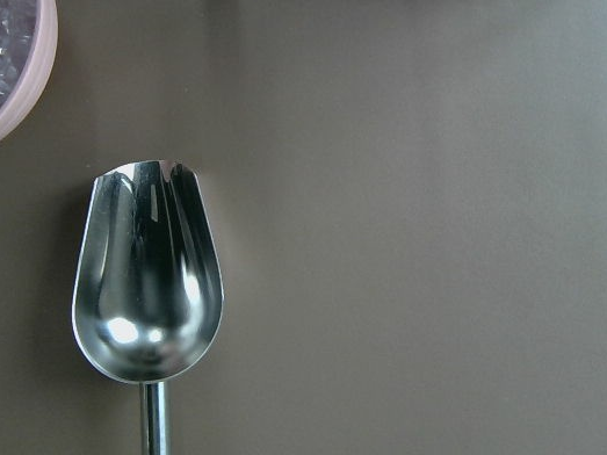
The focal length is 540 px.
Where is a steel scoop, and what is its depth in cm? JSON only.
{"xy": [150, 269], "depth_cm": 36.4}
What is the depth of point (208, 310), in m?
0.361
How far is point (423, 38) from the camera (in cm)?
40.2
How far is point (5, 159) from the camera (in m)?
0.388
